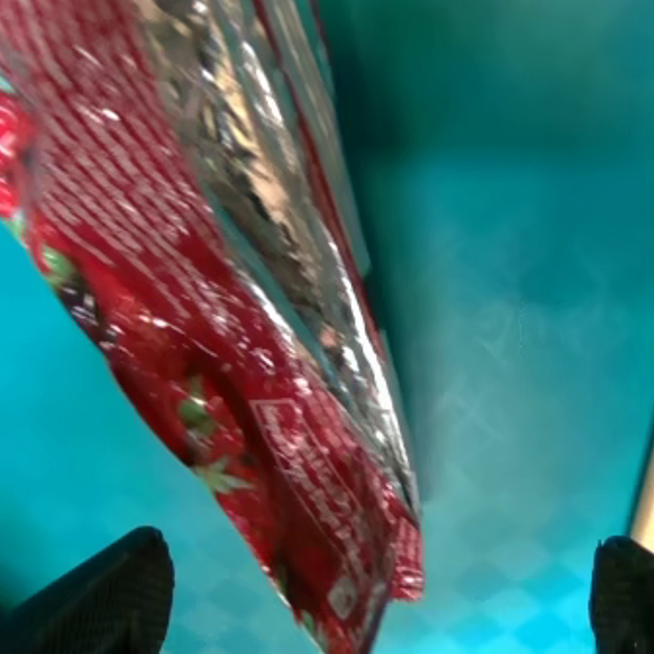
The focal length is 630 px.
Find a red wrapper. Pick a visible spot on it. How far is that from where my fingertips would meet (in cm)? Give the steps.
Where the fingertips would meet: pixel (378, 562), depth ≈ 9.5 cm
Red wrapper: pixel (206, 280), depth ≈ 8.1 cm
Forward = object depth − fingertip depth = 8.1 − 9.5 = -1.4 cm
Right of the fingertips ≈ -2.2 cm
Down from the fingertips ≈ -4.1 cm
Distance = √(forward² + right² + down²) = √((-1.4)² + (-2.2)² + (-4.1)²) = 4.9 cm
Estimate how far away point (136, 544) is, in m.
0.085
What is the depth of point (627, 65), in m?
0.105
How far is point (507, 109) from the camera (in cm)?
11.0
